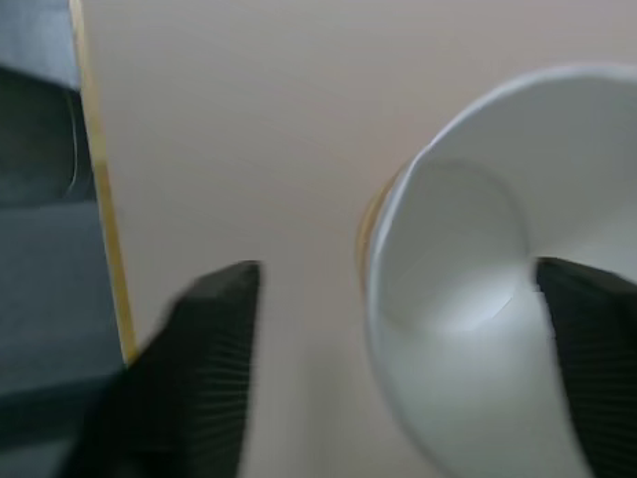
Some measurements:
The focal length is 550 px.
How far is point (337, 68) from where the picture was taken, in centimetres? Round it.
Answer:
18 cm
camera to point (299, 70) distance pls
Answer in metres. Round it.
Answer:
0.17 m
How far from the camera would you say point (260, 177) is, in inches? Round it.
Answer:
7 in
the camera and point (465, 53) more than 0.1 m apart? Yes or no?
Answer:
yes
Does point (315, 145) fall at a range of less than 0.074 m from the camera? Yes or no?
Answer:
no
